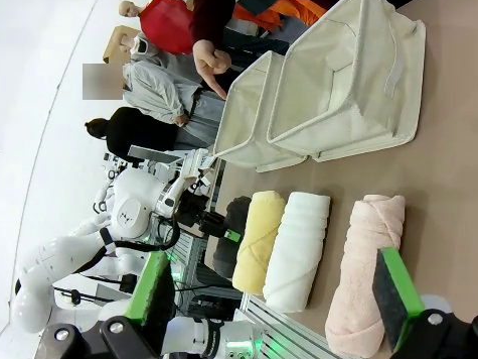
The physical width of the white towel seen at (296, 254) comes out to 0.085 m.
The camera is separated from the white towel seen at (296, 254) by 0.601 m.
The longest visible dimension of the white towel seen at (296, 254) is 0.207 m.
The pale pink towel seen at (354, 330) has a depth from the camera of 0.411 m.
